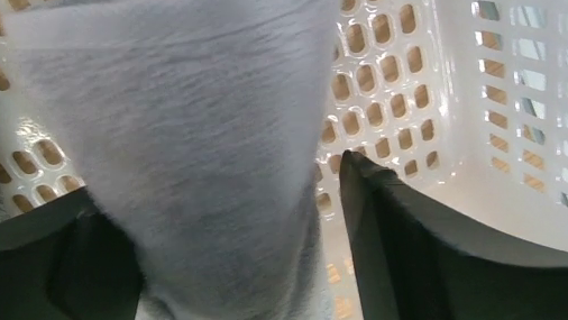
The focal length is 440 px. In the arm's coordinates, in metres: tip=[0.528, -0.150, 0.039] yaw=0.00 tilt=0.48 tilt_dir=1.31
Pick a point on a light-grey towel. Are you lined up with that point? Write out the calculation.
Light-grey towel: at (199, 117)
Spot straight below the gripper: (248, 159)
Error right in the picture ≈ -0.015 m
Error up in the picture ≈ 0.039 m
Picture right, in the arm's axes = (cos(yaw), sin(yaw)) = (cos(0.00), sin(0.00)) = (1.000, 0.000)
Picture up, in the arm's axes = (-sin(yaw), cos(yaw)) = (0.000, 1.000)
Move = error right * picture right + error up * picture up = -0.015 * (1.000, 0.000) + 0.039 * (0.000, 1.000) = (-0.015, 0.039) m
Goal = tip + move = (0.528, -0.150) + (-0.015, 0.039) = (0.513, -0.111) m
Distance to move = sqrt((-0.015)^2 + 0.039^2) = 0.042 m
Lined up (within 0.02 m)? 0.042 >= 0.02, so no
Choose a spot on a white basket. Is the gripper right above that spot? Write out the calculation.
White basket: at (503, 6)
Spot straight below the gripper: (248, 159)
Error right in the picture ≈ 0.080 m
Error up in the picture ≈ 0.050 m
Picture right, in the arm's axes = (cos(yaw), sin(yaw)) = (cos(0.00), sin(0.00)) = (1.000, 0.000)
Picture up, in the arm's axes = (-sin(yaw), cos(yaw)) = (0.000, 1.000)
Move = error right * picture right + error up * picture up = 0.080 * (1.000, 0.000) + 0.050 * (0.000, 1.000) = (0.080, 0.050) m
Goal = tip + move = (0.528, -0.150) + (0.080, 0.050) = (0.608, -0.100) m
Distance to move = sqrt(0.080^2 + 0.050^2) = 0.094 m
Lined up (within 0.02 m)? 0.094 >= 0.02, so no
